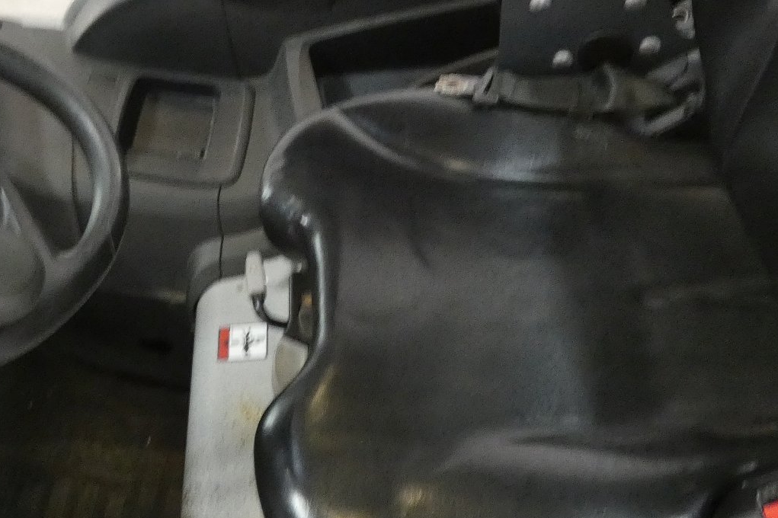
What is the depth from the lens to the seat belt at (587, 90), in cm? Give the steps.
Edge pixels: (435, 90), (701, 70)
Physical size parallel to the image plane ≈ 25.3 cm
Size in the image = sqrt((701 - 435)^2 + (90 - 70)^2) = 267 px
Focal length ≈ 1060 px
Distance from the camera = focal length * physical size / size in the image = 1060 * 25.3 / 267 = 100.4 cm
